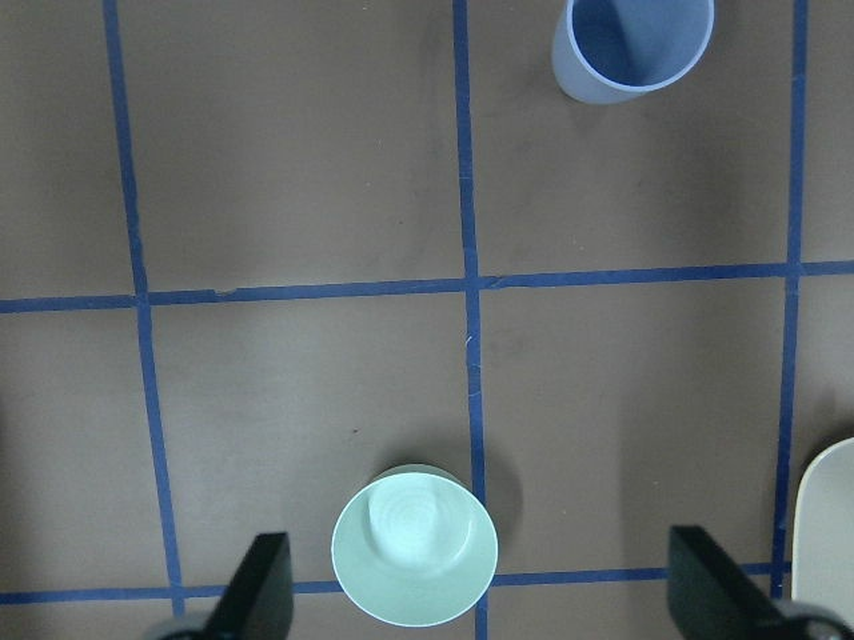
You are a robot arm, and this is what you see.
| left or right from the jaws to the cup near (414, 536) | left |
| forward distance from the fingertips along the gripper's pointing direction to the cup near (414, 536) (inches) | 12.3 |
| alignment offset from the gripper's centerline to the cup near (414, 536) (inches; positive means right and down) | [-1.1, 5.7] |
